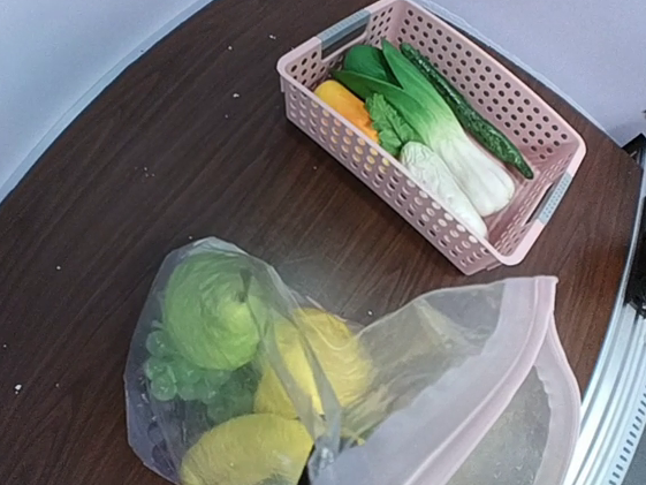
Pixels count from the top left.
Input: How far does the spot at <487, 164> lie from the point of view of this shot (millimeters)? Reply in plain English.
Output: From the viewpoint of this photo, the spot at <487, 164> is 371 mm away.
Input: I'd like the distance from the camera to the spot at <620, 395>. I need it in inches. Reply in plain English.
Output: The z-distance from the camera to the spot at <620, 395> is 14.1 in.
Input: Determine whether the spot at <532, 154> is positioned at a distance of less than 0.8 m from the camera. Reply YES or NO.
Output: YES
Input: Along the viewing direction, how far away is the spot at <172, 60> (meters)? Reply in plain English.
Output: The spot at <172, 60> sits 0.442 m from the camera.
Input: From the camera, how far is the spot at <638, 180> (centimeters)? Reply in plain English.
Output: From the lens, the spot at <638, 180> is about 46.9 cm away.
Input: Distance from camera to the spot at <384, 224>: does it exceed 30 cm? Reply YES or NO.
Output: YES
